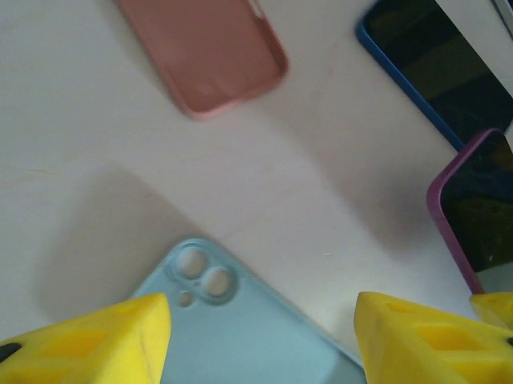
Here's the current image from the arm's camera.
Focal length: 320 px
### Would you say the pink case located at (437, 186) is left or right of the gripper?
right

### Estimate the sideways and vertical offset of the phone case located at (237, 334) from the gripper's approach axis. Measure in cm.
1.3cm to the left / 7.4cm down

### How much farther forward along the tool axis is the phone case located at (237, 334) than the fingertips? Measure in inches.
2.1in

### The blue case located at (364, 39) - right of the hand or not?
yes

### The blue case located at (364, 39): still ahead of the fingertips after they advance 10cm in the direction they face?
yes

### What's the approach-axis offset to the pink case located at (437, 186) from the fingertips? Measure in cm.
8.4cm

